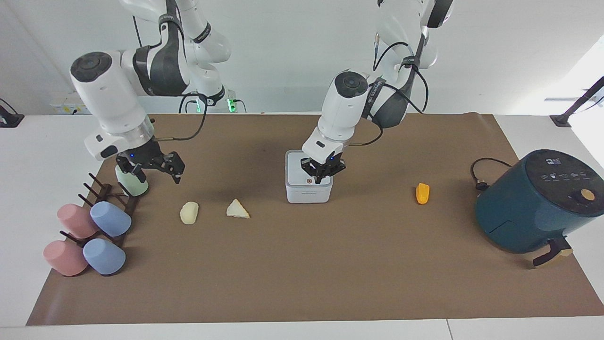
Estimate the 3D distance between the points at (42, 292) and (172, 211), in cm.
39.0
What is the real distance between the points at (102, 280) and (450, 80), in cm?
210.5
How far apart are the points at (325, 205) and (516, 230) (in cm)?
56.0
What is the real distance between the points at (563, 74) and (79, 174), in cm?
274.3
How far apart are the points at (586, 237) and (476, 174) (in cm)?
37.1
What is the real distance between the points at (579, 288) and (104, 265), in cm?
135.3
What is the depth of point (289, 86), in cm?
191.7
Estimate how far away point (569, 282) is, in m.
0.860
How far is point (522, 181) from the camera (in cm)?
77.5
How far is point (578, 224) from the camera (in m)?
0.734
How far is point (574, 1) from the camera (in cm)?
153.0
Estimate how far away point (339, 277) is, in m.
0.850
